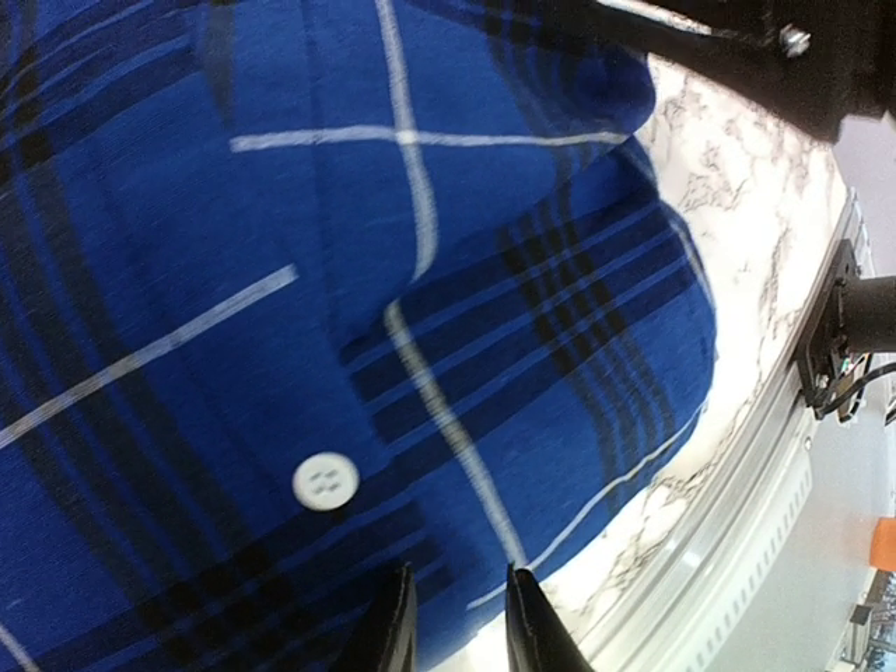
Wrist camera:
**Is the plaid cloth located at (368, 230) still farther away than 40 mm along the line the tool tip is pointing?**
no

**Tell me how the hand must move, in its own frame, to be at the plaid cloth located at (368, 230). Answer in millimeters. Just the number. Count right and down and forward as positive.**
-18, -70, 26

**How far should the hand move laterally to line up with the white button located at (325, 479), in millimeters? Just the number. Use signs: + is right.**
-28

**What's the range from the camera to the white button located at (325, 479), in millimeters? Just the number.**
93

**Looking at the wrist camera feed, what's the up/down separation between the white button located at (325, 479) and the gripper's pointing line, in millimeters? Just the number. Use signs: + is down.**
-23

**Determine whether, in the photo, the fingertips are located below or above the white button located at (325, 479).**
below

